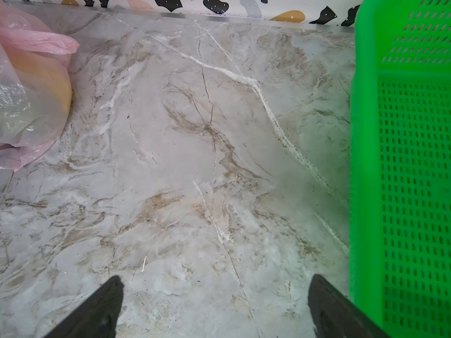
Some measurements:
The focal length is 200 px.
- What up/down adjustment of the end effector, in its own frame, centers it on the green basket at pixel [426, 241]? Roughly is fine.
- The gripper's vertical error to the green basket at pixel [426, 241], expressed in its own frame, is 3 inches down.
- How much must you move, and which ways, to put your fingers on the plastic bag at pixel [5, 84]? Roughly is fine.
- About 11 inches left, 3 inches up and 9 inches forward.
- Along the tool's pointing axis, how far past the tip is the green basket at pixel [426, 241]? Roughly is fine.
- I'd say 4 inches.
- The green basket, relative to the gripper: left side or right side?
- Pretty sure it's right.
